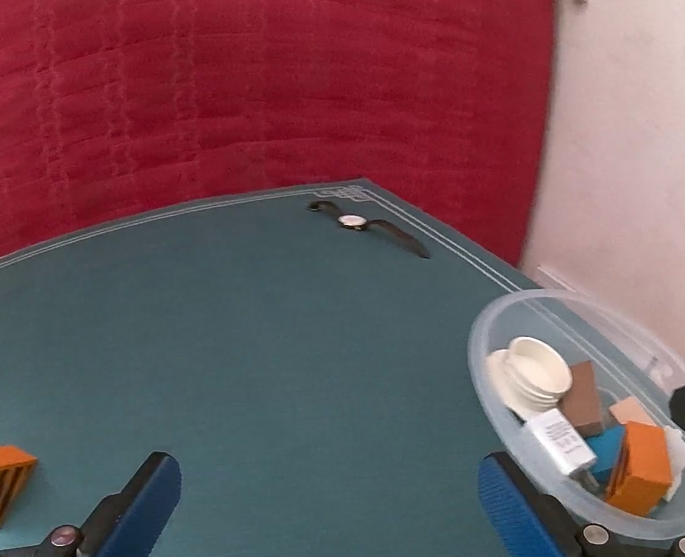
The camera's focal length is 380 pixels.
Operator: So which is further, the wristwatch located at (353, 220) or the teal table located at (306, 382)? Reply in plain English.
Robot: Ranking the wristwatch located at (353, 220) and the teal table located at (306, 382) by depth, the farther comes out as the wristwatch.
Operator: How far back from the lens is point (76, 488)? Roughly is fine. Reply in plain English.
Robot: The range from the camera to point (76, 488) is 6 inches.
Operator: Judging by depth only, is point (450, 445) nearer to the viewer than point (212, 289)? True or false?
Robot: True
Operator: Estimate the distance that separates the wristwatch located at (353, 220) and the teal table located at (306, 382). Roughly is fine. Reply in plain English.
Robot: The estimated distance from the teal table located at (306, 382) to the wristwatch located at (353, 220) is 10 inches.
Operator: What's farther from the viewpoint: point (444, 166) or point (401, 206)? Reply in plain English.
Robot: Of point (444, 166) and point (401, 206), the more distant from the viewpoint is point (444, 166).
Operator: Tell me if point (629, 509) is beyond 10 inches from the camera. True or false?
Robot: False
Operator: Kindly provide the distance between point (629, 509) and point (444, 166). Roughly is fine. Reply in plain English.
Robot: Point (444, 166) lies at a distance from point (629, 509) of about 26 inches.
